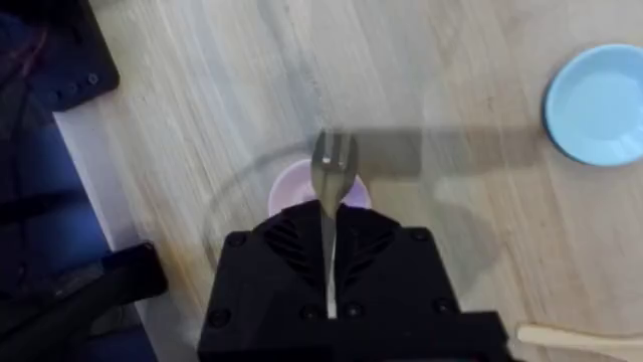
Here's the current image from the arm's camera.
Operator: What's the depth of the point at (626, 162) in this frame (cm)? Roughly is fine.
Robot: Approximately 25 cm.
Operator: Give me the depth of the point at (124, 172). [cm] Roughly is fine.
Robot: About 31 cm from the camera.
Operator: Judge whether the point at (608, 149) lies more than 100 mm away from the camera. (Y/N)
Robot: Y
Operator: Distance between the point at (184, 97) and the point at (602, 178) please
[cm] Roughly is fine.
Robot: 32 cm or so.
